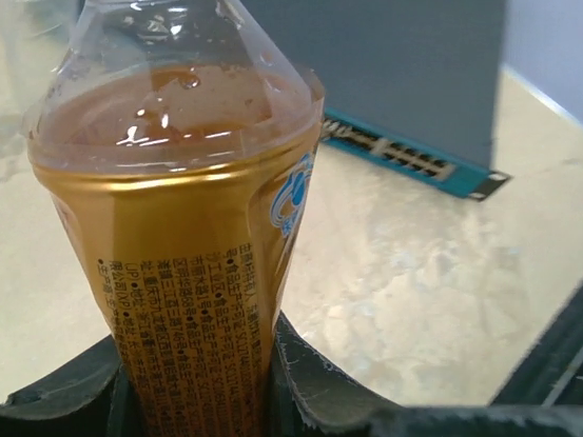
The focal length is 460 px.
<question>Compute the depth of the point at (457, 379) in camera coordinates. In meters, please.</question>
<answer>0.369 meters or so.</answer>
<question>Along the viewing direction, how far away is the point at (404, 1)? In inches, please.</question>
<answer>The depth is 20.7 inches.</answer>
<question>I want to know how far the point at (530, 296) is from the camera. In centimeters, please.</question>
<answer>It's about 42.5 centimeters away.</answer>
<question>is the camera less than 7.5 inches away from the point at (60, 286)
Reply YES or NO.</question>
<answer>NO</answer>
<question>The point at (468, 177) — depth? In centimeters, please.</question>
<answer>I'd say 43.7 centimeters.</answer>
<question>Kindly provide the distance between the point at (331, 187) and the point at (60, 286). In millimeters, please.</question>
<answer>I get 248 millimeters.</answer>
